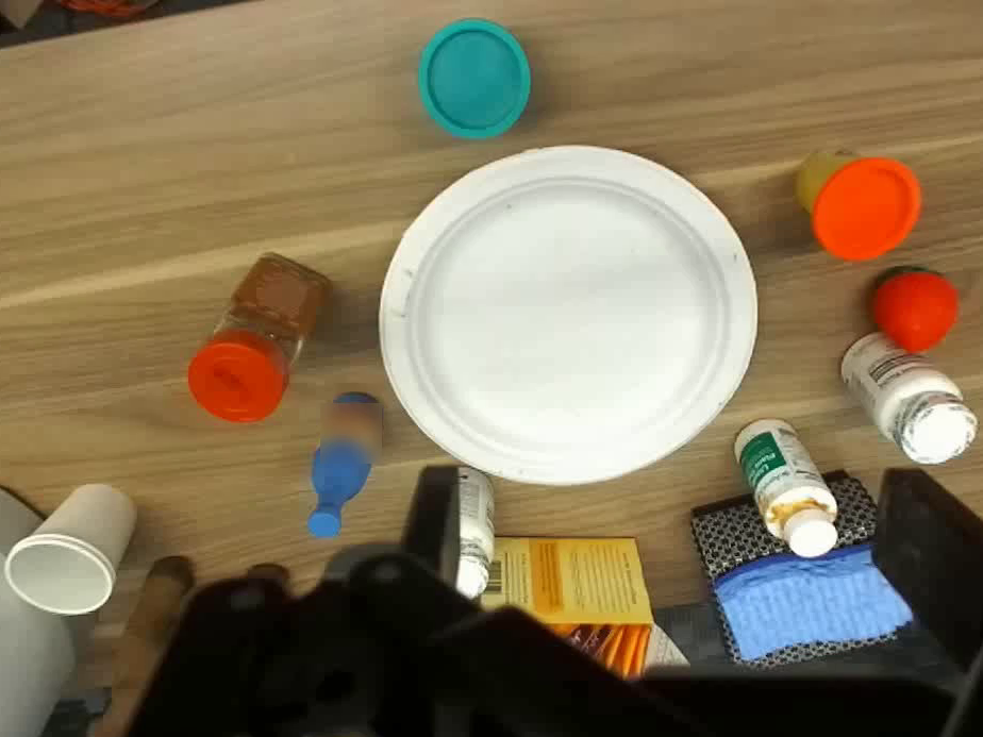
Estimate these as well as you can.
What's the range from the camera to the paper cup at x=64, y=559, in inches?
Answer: 19.3
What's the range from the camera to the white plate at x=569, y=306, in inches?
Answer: 18.4
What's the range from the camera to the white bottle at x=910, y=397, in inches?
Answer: 16.8
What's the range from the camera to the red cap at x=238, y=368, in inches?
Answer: 14.2
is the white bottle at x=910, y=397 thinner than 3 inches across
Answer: yes
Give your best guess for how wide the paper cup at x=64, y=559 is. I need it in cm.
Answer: 5.7
